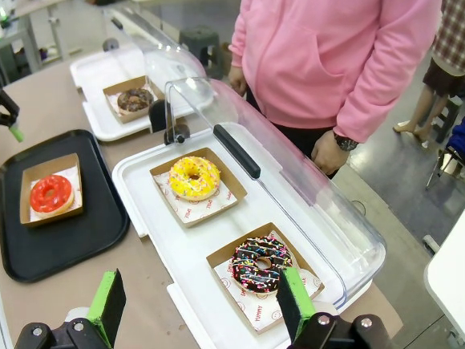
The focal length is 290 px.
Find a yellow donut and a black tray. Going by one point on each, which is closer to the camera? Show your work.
Yellow donut: pixel (195, 177), depth: about 54.3 cm
Black tray: pixel (38, 252), depth: about 45.0 cm
Depths: 45.0 < 54.3
Answer: black tray
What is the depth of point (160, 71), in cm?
56.1
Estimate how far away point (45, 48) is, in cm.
278.4
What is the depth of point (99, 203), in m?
0.526
